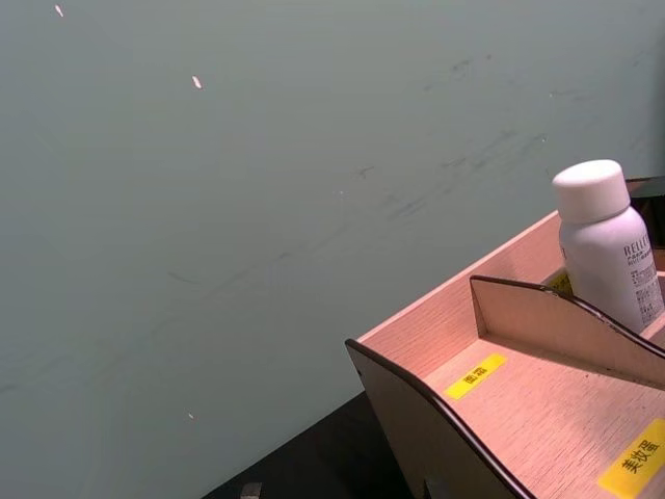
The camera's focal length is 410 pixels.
distance from camera to pixel column 304, row 466: 0.364 m.
pixel column 430, row 230 behind pixel column 207, row 312 (depth): 0.075 m.
viewer distance to pixel column 352, row 123: 0.409 m.
point-to-point distance pixel column 352, row 123–pixel column 304, row 466: 0.326 m.
pixel column 255, row 391 z-depth: 0.414 m.
camera-to-pixel column 367, row 42 distance: 0.402 m.
viewer distance to pixel column 298, row 211: 0.402 m.
